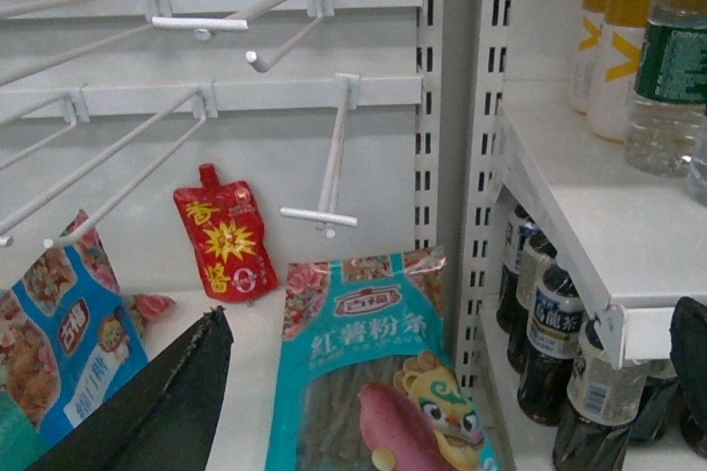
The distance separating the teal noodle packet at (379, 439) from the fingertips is 15.0 in.
